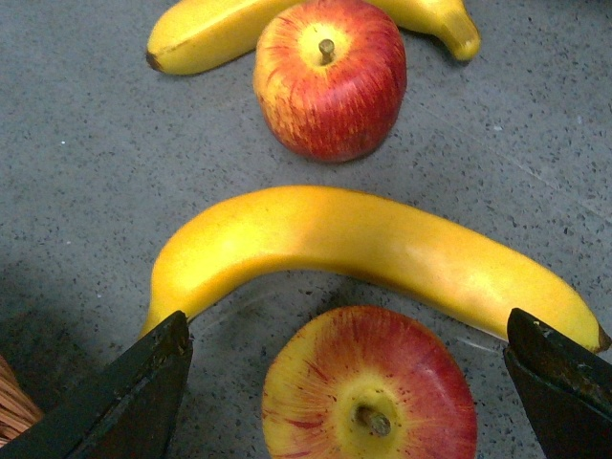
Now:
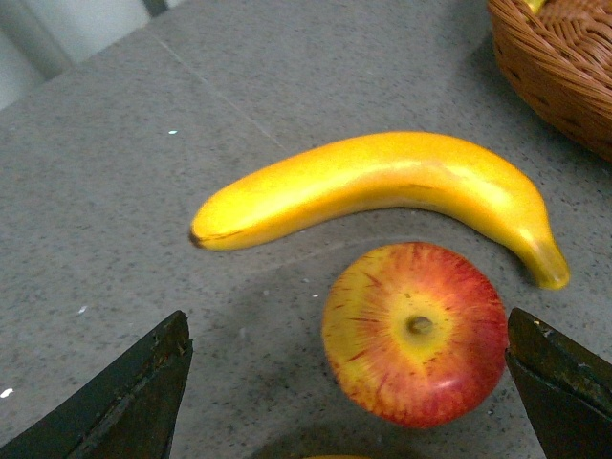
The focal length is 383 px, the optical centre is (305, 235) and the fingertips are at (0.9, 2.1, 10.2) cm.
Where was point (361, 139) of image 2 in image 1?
out of view
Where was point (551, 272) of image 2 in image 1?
[462, 37]
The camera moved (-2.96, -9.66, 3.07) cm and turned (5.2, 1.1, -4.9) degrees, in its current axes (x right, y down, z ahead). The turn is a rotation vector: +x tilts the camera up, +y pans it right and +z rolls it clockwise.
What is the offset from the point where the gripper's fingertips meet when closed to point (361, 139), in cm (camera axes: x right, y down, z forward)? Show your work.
In image 1: out of view, so can't triangulate
Depth by eye ~ 20.4 cm
Right of the camera = (x - centre x) * depth / focal length = (361 - 305) * 20.4 / 383 = 3.0 cm
Down from the camera = (y - centre y) * depth / focal length = (139 - 235) * 20.4 / 383 = -5.1 cm
From the fingertips = (right, down, depth) - fingertips = (3.0, -5.1, 20.4) - (0.9, 2.1, 10.2) = (2.1, -7.2, 10.2) cm
If I closed now, would that point be between the fingertips? no
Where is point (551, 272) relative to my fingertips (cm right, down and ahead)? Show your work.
In image 1: (462, 37)
Lens distortion: small
Without the rotation = (462, 37) rotated by (-5.2, -1.1, 4.9) degrees = (462, 93)
Parallax in y = 93 - 272 = -179 px
Pixels from centre = 93 - 235 = -142 px
Depth = (focal length * move down - pixels from centre * move ahead) / parallax = (383 * (-9.66) - (-142) * 3.07) / (-179) = (-3699.78 - (-435.94)) / (-179) = -3263.84 / (-179) = 18.2 cm
Right of the camera = (x - centre x) * depth / focal length = (551 - 305) * 18.2 / 383 = 11.7 cm
Down from the camera = (y - centre y) * depth / focal length = (272 - 235) * 18.2 / 383 = 1.8 cm
From the fingertips = (right, down, depth) - fingertips = (11.7, 1.8, 18.2) - (0.9, 2.1, 10.2) = (10.8, -0.3, 8.0) cm
If I closed now, would that point be between the fingertips? no
